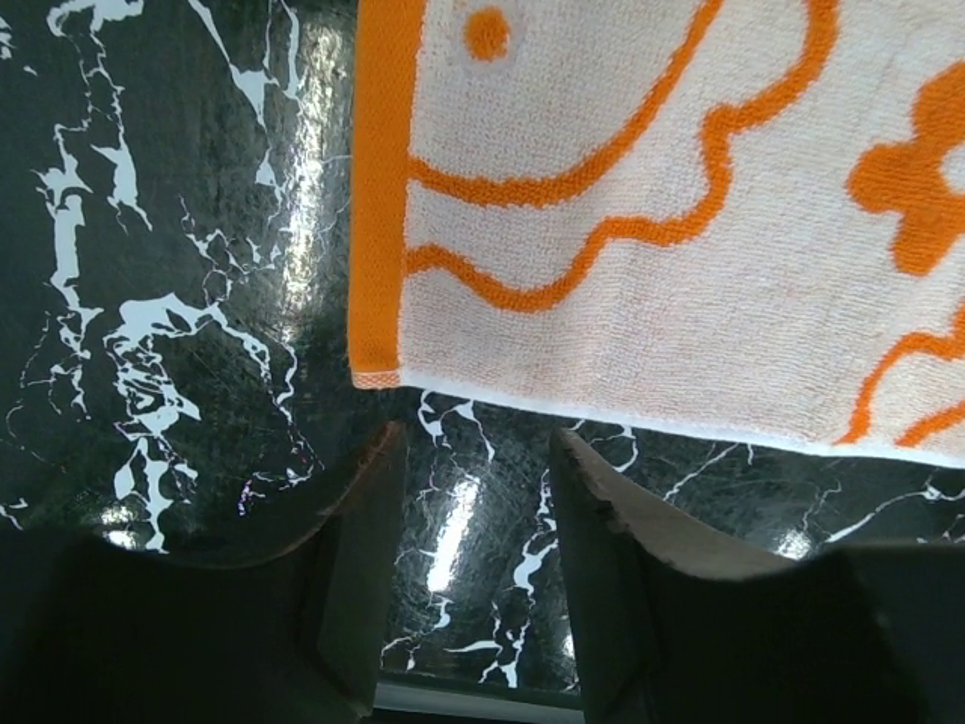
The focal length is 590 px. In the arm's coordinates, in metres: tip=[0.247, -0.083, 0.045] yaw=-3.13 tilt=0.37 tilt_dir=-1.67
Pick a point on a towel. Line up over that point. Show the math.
Towel: at (658, 214)
Spot straight below the gripper: (473, 377)
Error right in the picture ~ 0.050 m
Error up in the picture ~ 0.049 m
Picture right, in the arm's axes = (cos(yaw), sin(yaw)) = (cos(-3.13), sin(-3.13)) = (-1.000, -0.012)
Picture up, in the arm's axes = (-sin(yaw), cos(yaw)) = (0.012, -1.000)
Move = error right * picture right + error up * picture up = 0.050 * (-1.000, -0.012) + 0.049 * (0.012, -1.000) = (-0.049, -0.050) m
Goal = tip + move = (0.247, -0.083) + (-0.049, -0.050) = (0.198, -0.133) m
Length of the move = sqrt((-0.049)**2 + (-0.050)**2) = 0.070 m
Already lined up (within 0.02 m)? 0.070 >= 0.02, so no
